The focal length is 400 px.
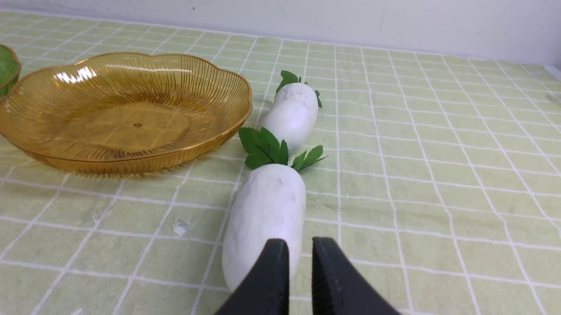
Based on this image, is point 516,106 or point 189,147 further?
point 516,106

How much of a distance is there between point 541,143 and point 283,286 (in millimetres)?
515

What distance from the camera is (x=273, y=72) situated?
24.58 inches

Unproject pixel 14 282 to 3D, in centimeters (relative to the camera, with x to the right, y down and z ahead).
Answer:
(-19.2, 8.3, 27.7)

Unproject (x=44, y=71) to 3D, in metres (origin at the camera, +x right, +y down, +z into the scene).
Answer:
(-0.272, -0.104, 0.444)

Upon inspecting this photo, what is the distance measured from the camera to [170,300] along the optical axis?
0.275 m

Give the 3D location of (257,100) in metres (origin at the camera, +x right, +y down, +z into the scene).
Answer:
(-0.043, -0.087, 0.540)

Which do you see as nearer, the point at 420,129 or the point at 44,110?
the point at 44,110

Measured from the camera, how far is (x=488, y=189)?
0.411 meters

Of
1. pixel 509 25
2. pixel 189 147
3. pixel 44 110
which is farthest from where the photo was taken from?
pixel 509 25

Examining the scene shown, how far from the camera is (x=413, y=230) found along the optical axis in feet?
1.155

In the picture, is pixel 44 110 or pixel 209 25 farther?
pixel 209 25

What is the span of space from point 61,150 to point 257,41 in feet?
1.431

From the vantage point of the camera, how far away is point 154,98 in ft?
1.640

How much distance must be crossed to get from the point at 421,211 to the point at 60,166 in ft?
1.069

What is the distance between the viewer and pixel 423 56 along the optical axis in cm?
73.5

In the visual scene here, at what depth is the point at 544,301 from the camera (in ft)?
0.984

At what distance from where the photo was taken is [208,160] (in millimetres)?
414

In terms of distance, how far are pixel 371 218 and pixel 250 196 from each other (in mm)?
125

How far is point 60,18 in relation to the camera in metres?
0.757

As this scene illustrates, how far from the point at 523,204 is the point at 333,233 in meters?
0.201

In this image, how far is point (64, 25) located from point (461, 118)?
2.293ft

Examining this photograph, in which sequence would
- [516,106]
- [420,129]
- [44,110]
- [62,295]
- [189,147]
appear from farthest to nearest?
[516,106]
[420,129]
[44,110]
[189,147]
[62,295]
